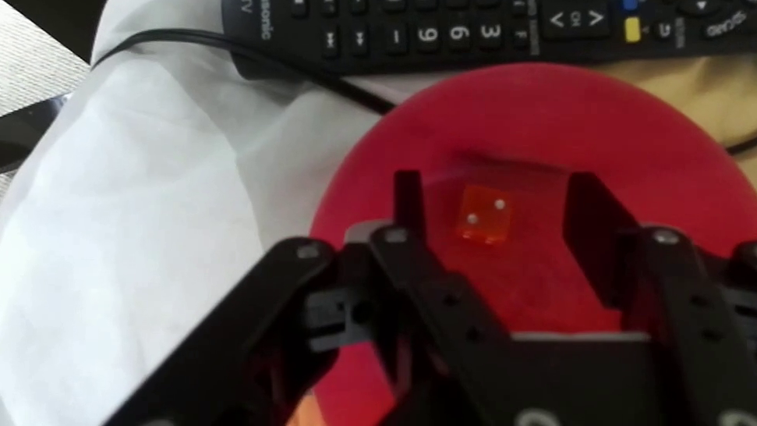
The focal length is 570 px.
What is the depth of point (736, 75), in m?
0.201
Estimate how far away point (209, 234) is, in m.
0.187
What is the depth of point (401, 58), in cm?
19.3
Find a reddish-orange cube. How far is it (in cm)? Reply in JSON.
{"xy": [487, 206], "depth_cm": 18.7}
